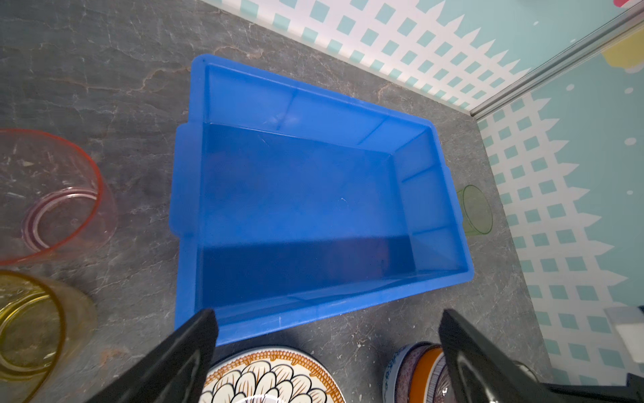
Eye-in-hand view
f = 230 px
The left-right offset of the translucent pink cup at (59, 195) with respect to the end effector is 252 mm left.
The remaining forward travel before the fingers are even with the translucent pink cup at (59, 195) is 133 mm.
